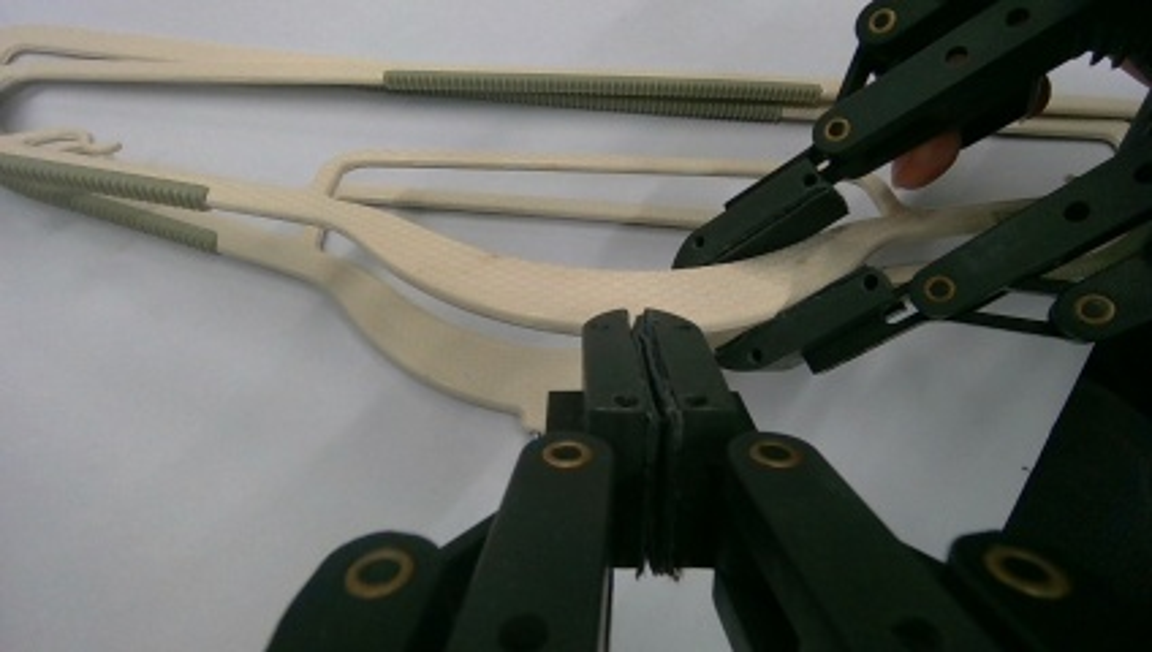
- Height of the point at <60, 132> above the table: 0.0 cm.
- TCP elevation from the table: 5.1 cm.
